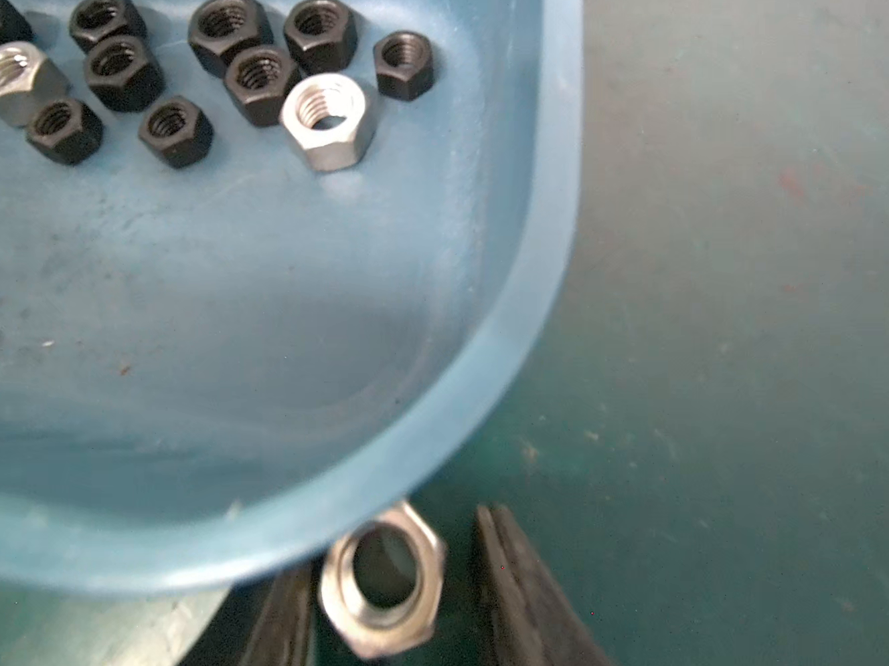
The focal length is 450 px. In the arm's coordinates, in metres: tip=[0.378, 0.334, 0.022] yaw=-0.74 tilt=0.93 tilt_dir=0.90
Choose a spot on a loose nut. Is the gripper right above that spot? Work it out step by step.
Loose nut: pixel (381, 632)
Spot straight below the gripper: (382, 535)
Offset right in the picture ≈ 0.001 m
Offset up in the picture ≈ -0.014 m
Picture right, in the arm's axes = (cos(yaw), sin(yaw)) = (cos(-0.74), sin(-0.74)) = (0.738, -0.674)
Picture up, in the arm's axes = (-sin(yaw), cos(yaw)) = (0.674, 0.738)
Move = offset right × picture right + offset up × picture up = 0.001 × (0.738, -0.674) + (-0.014) × (0.674, 0.738) = (-0.009, -0.011) m
Goal = tip + move = (0.378, 0.334) + (-0.009, -0.011) = (0.369, 0.323) m
Length of the move = √((-0.009)² + (-0.011)²) = 0.014 m
Lined up (within 0.02 m)? 0.014 < 0.02, so yes
